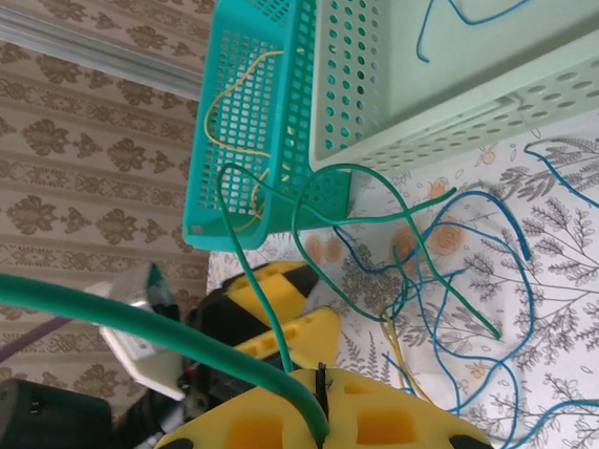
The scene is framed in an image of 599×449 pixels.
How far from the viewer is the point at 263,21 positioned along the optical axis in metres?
0.583

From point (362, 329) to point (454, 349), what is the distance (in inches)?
4.03

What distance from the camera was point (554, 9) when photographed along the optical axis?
25.6 cm

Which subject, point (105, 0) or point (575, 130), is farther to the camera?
point (105, 0)

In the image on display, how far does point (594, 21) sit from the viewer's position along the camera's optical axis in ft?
0.768

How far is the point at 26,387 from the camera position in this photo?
23.2 cm

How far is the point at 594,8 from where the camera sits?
235mm

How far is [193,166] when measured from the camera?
1.825ft

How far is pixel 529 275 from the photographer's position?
0.811ft

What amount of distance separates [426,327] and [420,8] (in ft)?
0.917

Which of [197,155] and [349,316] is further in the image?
[197,155]

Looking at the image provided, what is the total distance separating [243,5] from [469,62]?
0.372 m

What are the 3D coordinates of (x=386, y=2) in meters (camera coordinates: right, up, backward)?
(0.085, 0.217, -0.400)

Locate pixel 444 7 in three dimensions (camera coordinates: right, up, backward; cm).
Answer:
(12.2, 18.2, -34.1)

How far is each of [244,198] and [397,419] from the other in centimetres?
52.0

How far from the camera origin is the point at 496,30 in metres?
0.292

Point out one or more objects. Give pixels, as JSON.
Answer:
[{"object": "green cable", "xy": [133, 318]}]

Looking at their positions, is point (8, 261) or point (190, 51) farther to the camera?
point (190, 51)
